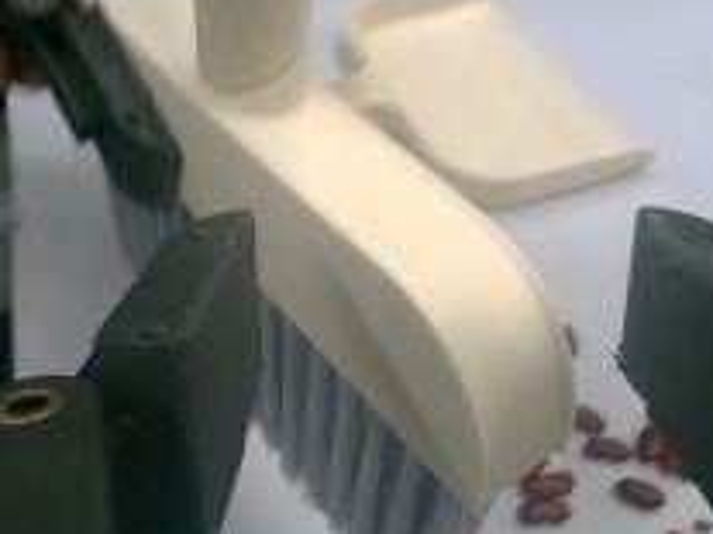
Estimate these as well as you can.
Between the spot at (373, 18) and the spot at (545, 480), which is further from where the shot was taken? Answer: The spot at (373, 18).
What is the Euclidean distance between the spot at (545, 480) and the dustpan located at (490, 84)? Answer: 23.1 centimeters.
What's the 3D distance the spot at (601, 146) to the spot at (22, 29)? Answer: 27.6 centimeters.
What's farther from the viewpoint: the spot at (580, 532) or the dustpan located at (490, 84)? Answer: The dustpan located at (490, 84).
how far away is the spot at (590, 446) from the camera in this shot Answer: 24.8 centimeters.
